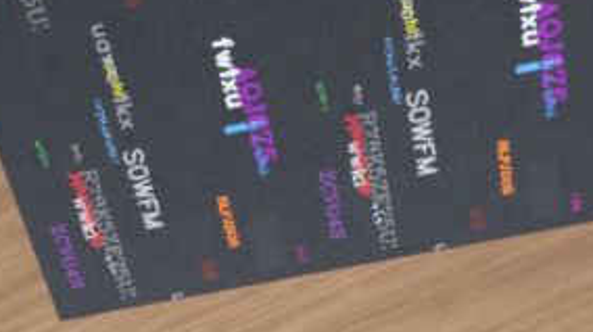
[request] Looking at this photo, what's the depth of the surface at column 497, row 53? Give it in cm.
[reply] The camera is 20.5 centimeters from the surface at column 497, row 53.
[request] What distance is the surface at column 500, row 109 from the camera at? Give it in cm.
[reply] 20.9 centimeters.
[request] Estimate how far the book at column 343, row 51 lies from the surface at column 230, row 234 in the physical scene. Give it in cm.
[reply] About 6.8 centimeters, straight-line.
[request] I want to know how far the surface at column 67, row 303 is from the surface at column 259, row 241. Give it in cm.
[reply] roughly 7.0 centimeters
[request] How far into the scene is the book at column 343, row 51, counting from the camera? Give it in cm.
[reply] Close to 20.5 centimeters.
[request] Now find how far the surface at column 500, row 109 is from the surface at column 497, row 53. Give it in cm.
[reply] Estimated: 1.7 centimeters.
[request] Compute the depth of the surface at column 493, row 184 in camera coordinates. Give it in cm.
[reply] The surface at column 493, row 184 sits about 21.6 centimeters away.
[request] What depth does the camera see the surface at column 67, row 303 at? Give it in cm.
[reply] 22.7 centimeters from the camera.
